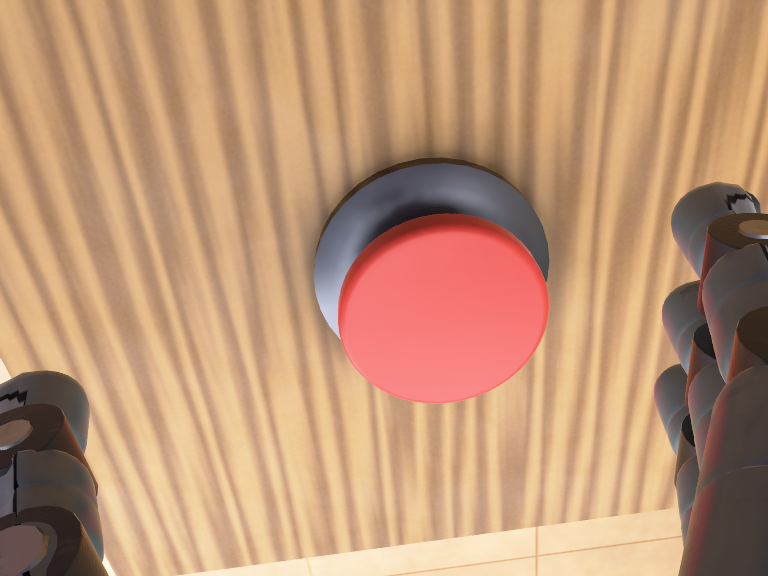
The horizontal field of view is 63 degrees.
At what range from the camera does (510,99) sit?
0.875 feet

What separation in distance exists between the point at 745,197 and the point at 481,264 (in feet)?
0.481

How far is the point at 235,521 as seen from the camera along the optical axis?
38.3 centimetres

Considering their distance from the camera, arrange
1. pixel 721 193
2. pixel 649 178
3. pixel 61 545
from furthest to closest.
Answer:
pixel 649 178
pixel 721 193
pixel 61 545

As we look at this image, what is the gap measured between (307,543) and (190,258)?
209 millimetres

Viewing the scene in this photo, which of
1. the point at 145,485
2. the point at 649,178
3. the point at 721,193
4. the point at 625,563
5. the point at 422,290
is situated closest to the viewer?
the point at 721,193

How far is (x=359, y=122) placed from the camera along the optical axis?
10.53 inches

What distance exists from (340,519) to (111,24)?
297 millimetres

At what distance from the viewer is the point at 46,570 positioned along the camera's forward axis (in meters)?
0.075

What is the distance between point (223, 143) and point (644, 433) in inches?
11.25

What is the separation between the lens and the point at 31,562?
7.5cm

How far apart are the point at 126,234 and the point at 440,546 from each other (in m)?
1.534

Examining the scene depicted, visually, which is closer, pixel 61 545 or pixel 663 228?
pixel 61 545

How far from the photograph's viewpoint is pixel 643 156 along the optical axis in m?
0.283

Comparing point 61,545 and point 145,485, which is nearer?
point 61,545

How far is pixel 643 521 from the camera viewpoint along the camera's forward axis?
1.631 m

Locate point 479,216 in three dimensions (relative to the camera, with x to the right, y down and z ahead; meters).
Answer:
(0.042, -0.032, 0.278)

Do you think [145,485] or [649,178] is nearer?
[649,178]

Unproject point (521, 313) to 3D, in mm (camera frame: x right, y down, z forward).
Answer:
(58, 11, 262)

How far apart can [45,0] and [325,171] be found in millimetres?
124

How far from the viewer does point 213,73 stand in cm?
25.4

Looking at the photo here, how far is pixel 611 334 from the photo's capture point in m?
0.332

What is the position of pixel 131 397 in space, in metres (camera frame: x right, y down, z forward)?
(-0.134, 0.058, 0.332)
